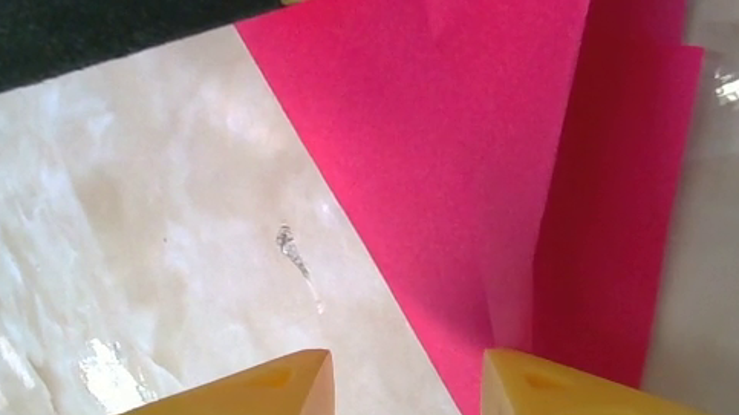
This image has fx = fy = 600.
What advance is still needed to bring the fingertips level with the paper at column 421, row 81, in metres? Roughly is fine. 0.04
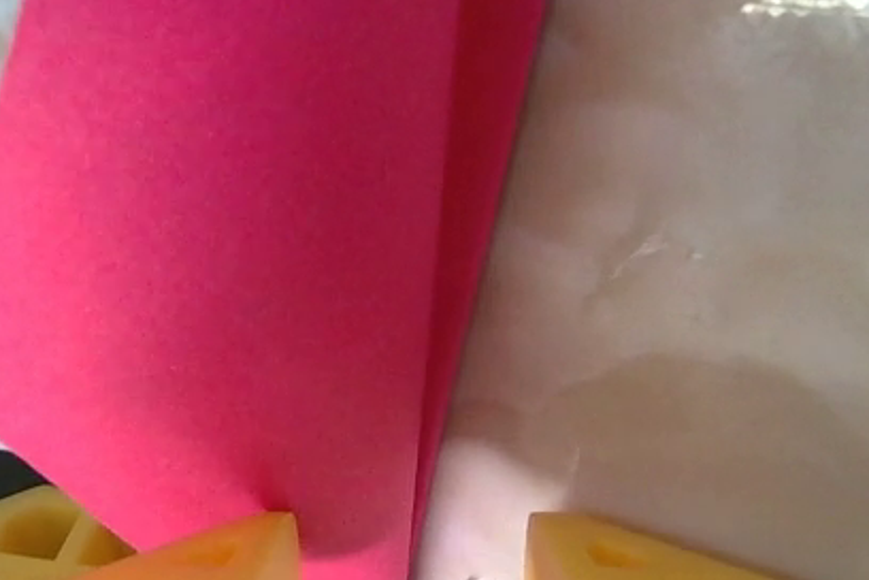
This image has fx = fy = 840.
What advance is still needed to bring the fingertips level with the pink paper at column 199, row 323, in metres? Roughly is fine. 0.01
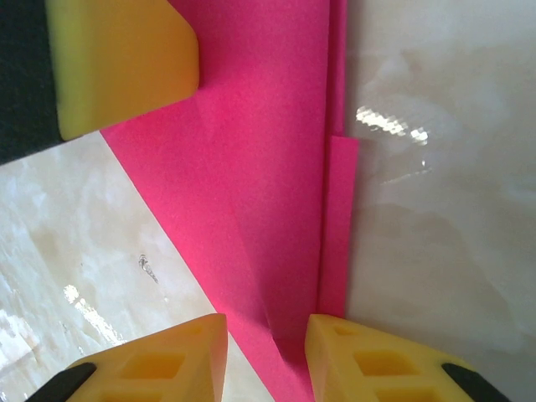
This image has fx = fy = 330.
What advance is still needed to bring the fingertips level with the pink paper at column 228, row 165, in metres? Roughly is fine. 0.02
